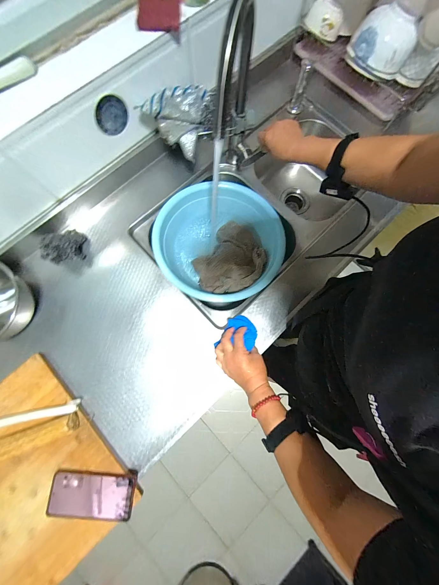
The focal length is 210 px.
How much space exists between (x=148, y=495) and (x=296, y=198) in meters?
1.548

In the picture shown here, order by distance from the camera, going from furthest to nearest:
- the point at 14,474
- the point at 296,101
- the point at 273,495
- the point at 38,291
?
the point at 273,495, the point at 296,101, the point at 38,291, the point at 14,474

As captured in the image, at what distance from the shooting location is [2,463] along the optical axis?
1.414 feet

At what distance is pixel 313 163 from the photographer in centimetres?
44.0

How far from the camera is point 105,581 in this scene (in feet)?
3.378

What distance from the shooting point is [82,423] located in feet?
1.525

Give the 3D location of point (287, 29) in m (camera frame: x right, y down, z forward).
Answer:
(0.198, -0.771, 0.630)

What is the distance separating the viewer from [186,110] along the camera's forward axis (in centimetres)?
49.3

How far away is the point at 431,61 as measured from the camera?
0.529 m

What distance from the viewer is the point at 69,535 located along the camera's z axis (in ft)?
1.361

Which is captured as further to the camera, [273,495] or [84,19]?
[273,495]

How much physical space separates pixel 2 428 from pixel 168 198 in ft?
2.131

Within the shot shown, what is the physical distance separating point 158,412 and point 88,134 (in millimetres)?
632

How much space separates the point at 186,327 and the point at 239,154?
1.636 ft

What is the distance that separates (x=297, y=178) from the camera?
2.633 feet

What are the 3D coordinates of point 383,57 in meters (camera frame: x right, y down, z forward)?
(0.390, -0.560, 0.511)

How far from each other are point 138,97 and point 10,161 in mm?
295

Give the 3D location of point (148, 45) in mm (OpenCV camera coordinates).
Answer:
(-139, -488, 423)

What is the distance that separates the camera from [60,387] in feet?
1.580

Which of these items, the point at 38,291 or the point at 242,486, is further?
the point at 242,486

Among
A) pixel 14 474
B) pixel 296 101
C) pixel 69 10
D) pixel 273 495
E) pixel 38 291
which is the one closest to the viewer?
pixel 69 10

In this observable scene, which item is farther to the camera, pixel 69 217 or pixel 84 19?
pixel 69 217

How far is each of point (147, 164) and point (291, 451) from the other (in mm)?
716
